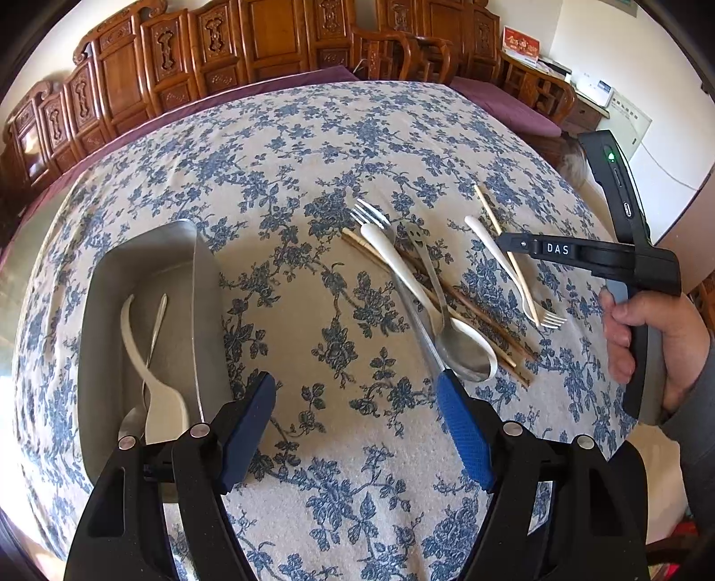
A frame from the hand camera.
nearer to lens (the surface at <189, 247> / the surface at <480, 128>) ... the surface at <189, 247>
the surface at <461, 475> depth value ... 15.8 cm
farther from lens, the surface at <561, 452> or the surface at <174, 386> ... the surface at <174, 386>
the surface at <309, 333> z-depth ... 20.5 cm
